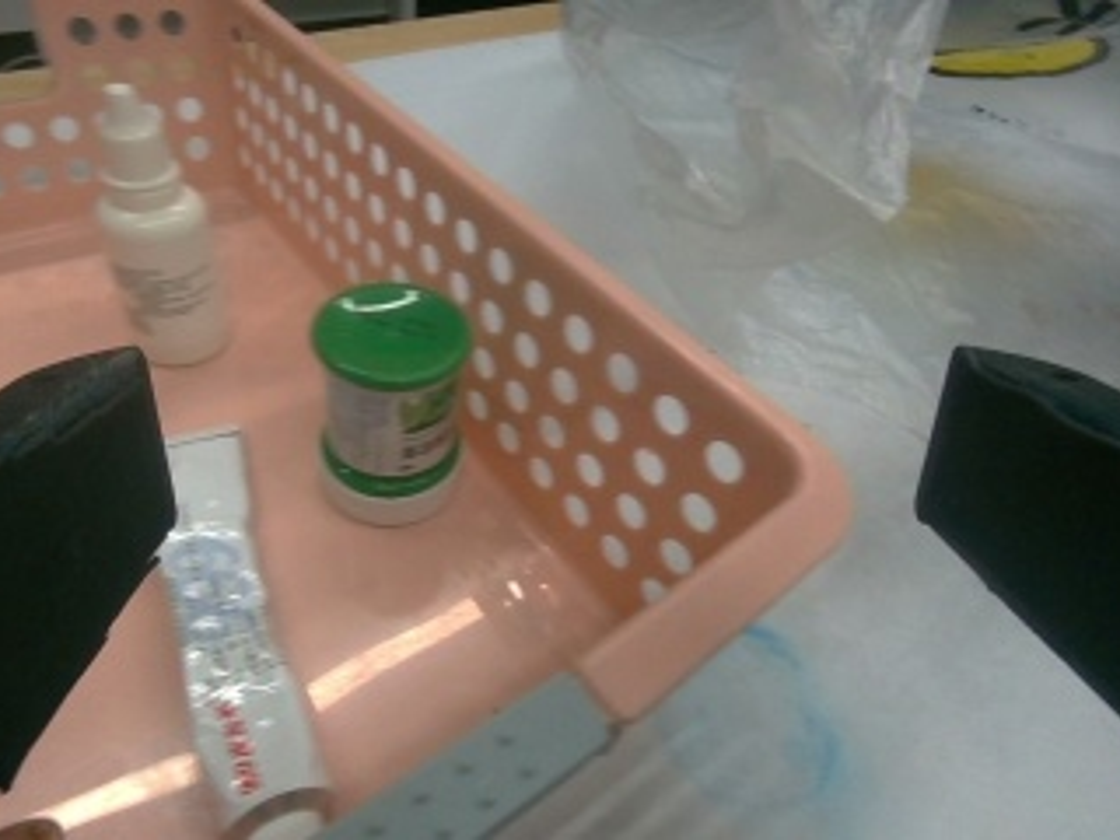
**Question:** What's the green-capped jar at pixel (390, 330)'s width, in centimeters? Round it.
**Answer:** 3 cm

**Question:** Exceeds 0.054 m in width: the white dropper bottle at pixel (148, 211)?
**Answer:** no

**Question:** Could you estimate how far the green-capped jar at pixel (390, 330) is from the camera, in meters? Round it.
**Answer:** 0.19 m

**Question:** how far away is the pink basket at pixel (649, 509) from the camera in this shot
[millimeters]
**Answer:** 173 mm

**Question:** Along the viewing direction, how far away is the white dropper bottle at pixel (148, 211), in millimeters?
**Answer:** 212 mm

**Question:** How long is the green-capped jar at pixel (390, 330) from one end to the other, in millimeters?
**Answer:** 64 mm

